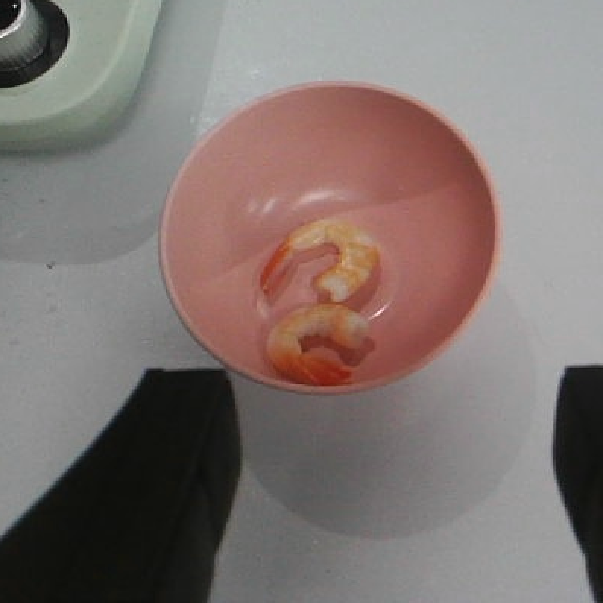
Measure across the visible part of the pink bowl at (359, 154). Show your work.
True size ≈ 13.3 cm
Edge pixels: (161, 238), (497, 238)
Apparent size = 497 − 161 = 336 px
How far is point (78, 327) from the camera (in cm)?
34.3
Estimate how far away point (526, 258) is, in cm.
35.4
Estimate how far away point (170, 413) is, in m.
0.10
